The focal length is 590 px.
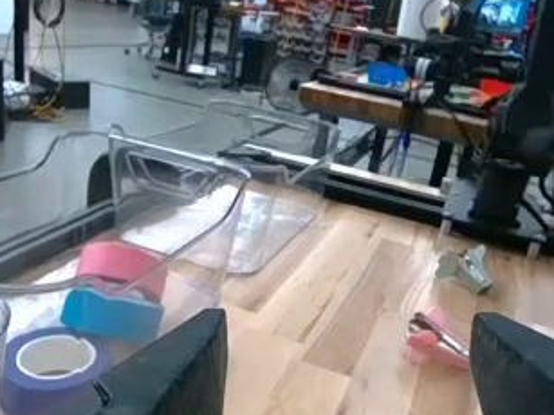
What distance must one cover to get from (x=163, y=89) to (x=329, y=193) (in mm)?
4391

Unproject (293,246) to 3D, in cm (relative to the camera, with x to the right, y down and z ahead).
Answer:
(1.8, 4.2, 61.7)

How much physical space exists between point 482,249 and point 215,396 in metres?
0.598

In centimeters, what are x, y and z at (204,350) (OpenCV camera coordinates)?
(-1.1, 2.2, 8.7)

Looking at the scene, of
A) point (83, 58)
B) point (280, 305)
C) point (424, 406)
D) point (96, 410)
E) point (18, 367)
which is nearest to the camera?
point (96, 410)

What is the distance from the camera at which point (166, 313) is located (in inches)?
16.89

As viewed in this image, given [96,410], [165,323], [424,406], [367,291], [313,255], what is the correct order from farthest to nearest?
[313,255], [367,291], [165,323], [424,406], [96,410]

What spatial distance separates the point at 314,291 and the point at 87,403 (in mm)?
460

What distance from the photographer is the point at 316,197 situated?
0.774 metres

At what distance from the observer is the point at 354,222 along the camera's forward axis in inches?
28.09

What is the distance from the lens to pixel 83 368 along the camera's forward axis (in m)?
0.332

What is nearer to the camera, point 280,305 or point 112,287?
point 112,287

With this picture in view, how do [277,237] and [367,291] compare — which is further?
[277,237]

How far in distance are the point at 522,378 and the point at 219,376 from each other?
0.157ft

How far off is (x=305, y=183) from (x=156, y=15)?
15.751 ft

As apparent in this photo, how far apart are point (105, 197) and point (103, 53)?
196.66 inches

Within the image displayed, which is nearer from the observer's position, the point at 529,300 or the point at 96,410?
the point at 96,410

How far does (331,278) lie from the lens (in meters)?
0.553

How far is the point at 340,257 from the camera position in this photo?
0.608 metres

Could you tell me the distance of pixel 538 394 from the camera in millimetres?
80

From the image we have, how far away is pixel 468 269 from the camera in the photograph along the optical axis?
23.93 inches

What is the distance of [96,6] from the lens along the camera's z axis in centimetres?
531.2

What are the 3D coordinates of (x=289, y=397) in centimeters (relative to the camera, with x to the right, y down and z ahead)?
(0.8, 12.5, 37.6)
